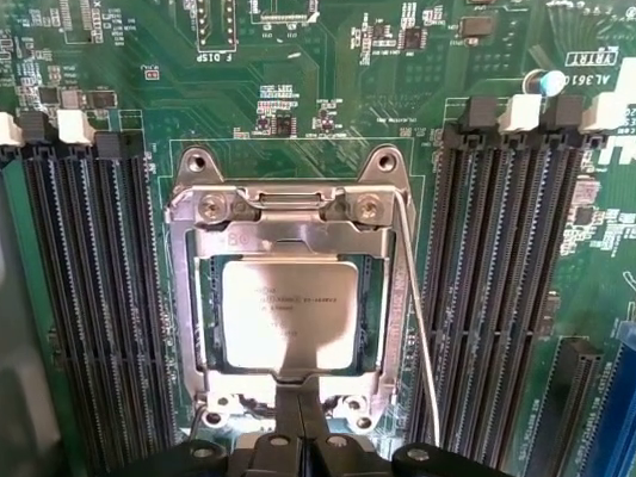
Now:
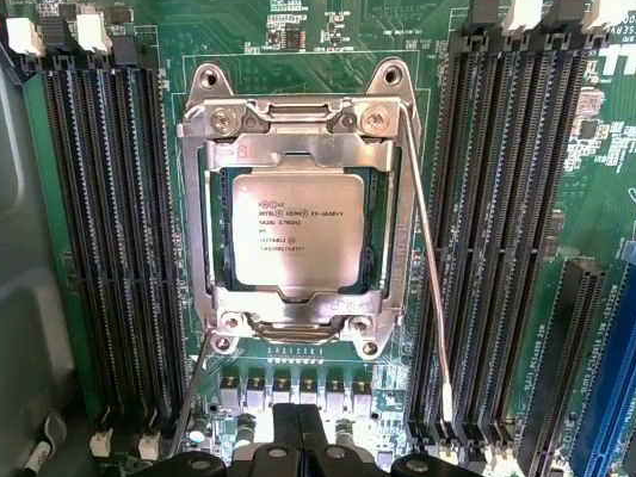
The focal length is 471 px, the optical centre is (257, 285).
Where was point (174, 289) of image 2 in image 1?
[163, 366]
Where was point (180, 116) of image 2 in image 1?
[167, 200]
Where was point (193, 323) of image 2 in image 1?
[183, 398]
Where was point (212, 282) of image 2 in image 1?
[204, 362]
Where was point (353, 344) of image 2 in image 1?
[347, 419]
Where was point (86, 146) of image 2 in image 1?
[69, 228]
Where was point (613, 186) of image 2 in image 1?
[608, 270]
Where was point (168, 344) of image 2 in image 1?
[158, 417]
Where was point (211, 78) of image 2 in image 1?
[199, 161]
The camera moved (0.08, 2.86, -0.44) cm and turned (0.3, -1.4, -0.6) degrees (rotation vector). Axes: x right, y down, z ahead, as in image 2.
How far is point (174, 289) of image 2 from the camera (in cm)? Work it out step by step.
In image 1: (163, 366)
Lens distortion: small
With the camera's turn undone = (163, 366) rotated by (-0.3, 1.4, 0.6) degrees = (174, 367)
Parallax in y = 367 − 289 = 78 px
Pixels from centre = 367 − 285 = 82 px
Depth = (focal length × move down − pixels from centre × move ahead) ÷ parallax = (471 × 2.86 − 82 × (-0.44)) ÷ 78 = (1347.06 − (-36.08)) ÷ 78 = 1383.14 ÷ 78 = 17.7 cm
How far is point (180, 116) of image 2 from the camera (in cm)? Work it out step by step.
In image 1: (167, 200)
Lens distortion: small
With the camera's turn undone = (167, 200) rotated by (-0.3, 1.4, 0.6) degrees = (180, 202)
Parallax in y = 202 − 116 = 86 px
Pixels from centre = 202 − 285 = -83 px
Depth = (focal length × move down − pixels from centre × move ahead) ÷ parallax = (471 × 2.86 − (-83) × (-0.44)) ÷ 86 = (1347.06 − 36.52) ÷ 86 = 1310.54 ÷ 86 = 15.2 cm
